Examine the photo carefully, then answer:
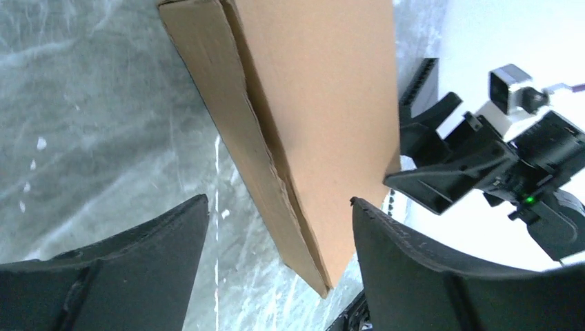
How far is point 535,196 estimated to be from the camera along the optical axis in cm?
35.4

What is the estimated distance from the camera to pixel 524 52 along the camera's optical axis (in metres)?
0.601

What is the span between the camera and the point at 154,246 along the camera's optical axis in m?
0.091

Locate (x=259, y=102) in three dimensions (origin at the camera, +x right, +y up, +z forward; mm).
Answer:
(-17, 35, 161)

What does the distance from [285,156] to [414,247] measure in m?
0.109

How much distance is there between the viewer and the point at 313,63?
18.2 cm

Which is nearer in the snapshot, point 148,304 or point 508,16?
point 148,304

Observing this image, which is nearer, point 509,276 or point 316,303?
point 509,276

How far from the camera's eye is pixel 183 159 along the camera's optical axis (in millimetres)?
196

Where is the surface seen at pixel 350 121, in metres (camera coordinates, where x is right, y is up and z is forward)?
(0.047, 0.036, 0.238)

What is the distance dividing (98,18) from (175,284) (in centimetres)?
13.0

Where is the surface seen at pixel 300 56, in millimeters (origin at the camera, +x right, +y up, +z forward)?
(5, 64, 171)

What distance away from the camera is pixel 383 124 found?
296 mm

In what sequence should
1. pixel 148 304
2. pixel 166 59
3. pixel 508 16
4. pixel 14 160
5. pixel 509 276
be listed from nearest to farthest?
pixel 509 276 < pixel 148 304 < pixel 14 160 < pixel 166 59 < pixel 508 16

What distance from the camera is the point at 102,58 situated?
147mm

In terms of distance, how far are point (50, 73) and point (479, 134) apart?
38.3 cm

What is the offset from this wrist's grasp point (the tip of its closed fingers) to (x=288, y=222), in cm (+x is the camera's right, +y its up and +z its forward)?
(0.4, -2.5, 8.3)

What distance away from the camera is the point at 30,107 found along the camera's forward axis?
5.08 inches

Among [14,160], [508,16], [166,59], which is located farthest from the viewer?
[508,16]

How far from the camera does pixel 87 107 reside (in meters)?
0.146

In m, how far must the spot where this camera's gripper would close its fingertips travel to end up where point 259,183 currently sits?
0.077

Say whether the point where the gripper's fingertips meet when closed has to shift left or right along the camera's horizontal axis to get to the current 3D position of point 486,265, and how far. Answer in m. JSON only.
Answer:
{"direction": "right", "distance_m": 0.051}

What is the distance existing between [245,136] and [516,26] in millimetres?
693

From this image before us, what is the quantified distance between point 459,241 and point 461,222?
0.163 feet

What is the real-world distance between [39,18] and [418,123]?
368 mm

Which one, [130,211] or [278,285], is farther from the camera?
[278,285]

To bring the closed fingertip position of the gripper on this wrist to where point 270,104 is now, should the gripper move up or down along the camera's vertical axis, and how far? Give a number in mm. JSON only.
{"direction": "up", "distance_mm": 51}
